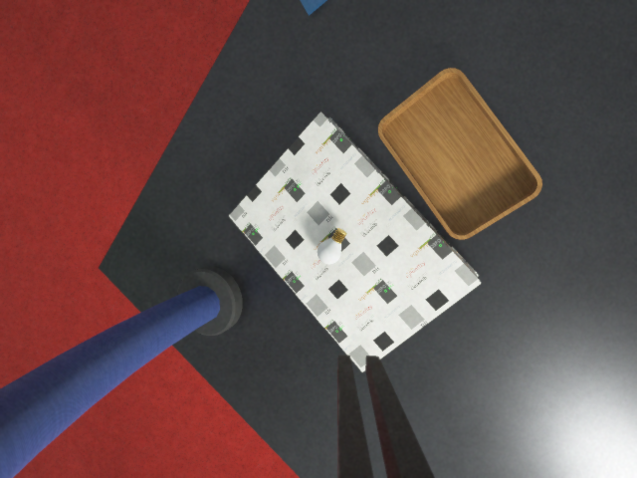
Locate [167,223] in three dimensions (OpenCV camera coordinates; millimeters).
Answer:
(-206, -21, 510)

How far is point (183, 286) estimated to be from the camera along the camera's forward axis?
0.490m

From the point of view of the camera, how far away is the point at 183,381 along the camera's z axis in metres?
1.504

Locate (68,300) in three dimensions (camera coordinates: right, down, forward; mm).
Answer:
(-1114, 272, 1659)

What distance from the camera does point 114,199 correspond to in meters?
1.494

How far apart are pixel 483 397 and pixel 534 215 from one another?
0.661 ft

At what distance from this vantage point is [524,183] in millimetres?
361

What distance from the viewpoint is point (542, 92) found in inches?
13.72

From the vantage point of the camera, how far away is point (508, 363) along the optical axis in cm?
39.1

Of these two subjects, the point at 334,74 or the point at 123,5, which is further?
the point at 123,5

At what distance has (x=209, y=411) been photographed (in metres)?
1.482

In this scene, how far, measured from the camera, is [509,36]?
0.351m

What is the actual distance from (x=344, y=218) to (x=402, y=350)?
0.546ft

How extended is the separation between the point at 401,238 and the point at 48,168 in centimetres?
175.9

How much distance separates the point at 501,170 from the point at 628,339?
19.8 cm

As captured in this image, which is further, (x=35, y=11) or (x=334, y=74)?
(x=35, y=11)

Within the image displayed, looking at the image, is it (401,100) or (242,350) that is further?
(242,350)
